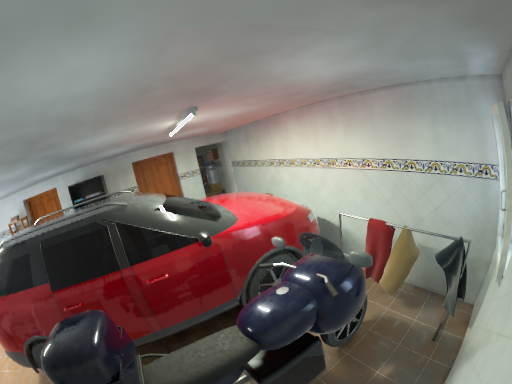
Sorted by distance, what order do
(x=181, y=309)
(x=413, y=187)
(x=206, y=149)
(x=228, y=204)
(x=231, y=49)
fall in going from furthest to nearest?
(x=206, y=149), (x=228, y=204), (x=413, y=187), (x=181, y=309), (x=231, y=49)

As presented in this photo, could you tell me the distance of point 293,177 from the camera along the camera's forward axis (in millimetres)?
3316

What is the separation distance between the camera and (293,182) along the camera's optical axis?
10.994 feet

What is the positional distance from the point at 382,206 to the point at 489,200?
121.9 cm

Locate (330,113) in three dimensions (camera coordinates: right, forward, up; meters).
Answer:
(0.899, 2.356, 0.947)

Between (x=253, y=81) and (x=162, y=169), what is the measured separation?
12.661 feet

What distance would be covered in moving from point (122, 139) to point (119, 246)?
1.223 meters

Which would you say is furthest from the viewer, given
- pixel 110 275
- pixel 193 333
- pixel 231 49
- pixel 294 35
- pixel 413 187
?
pixel 193 333

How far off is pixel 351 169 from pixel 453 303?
5.980ft

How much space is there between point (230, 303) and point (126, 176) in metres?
3.442

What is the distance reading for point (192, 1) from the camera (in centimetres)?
33.4

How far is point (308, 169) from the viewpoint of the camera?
117.29 inches

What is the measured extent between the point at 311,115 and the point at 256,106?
86.7cm

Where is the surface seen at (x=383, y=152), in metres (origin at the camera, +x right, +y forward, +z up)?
(1.326, 1.927, 0.411)

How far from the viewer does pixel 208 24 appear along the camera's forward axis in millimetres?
458

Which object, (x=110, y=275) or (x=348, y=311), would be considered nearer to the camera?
(x=348, y=311)

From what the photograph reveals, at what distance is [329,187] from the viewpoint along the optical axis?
2.733m

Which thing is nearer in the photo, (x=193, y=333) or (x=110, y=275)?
(x=110, y=275)

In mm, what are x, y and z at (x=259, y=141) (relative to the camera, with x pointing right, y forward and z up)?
(64, 3829, 922)

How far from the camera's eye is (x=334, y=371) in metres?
1.249

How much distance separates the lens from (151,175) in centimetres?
430.8

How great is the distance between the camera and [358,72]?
1.164m

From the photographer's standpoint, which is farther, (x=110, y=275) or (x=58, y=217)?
(x=58, y=217)
